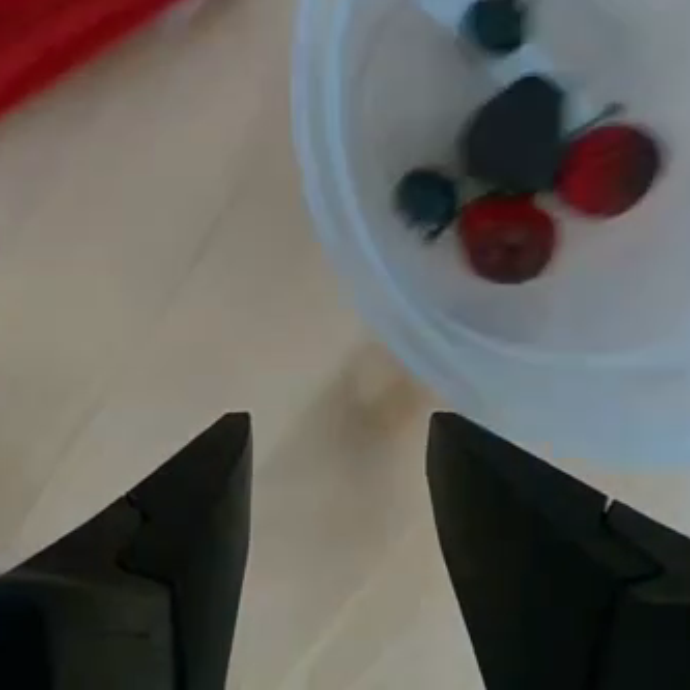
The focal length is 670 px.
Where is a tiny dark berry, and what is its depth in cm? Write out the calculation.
Location: (427, 189)
Opposite edges: (405, 176), (451, 222)
Size in the image = sqrt((451 - 405)**2 + (222 - 176)**2) = 65 px
Actual size ~ 1.6 cm
Depth = focal length * actual size / size in the image = 670 * 1.6 / 65 = 16.5 cm
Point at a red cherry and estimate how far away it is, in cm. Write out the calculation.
Location: (506, 226)
Opposite edges: (461, 240), (556, 240)
Size in the image = 556 - 461 = 95 px
Actual size ~ 2.3 cm
Depth = focal length * actual size / size in the image = 670 * 2.3 / 95 = 16.2 cm
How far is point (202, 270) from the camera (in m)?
0.177
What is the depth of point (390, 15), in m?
0.162
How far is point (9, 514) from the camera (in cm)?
19.4
